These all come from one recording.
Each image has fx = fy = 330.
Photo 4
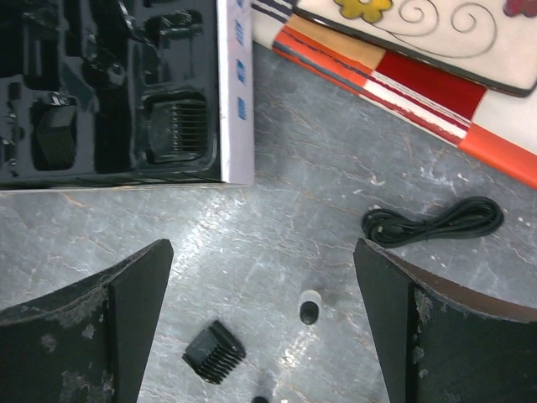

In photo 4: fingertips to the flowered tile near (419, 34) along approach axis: 8.0 inches
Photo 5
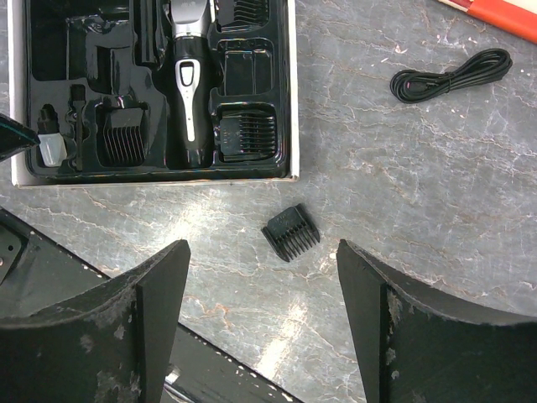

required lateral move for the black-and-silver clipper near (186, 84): left
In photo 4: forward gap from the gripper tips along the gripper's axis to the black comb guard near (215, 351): 0.5 inches
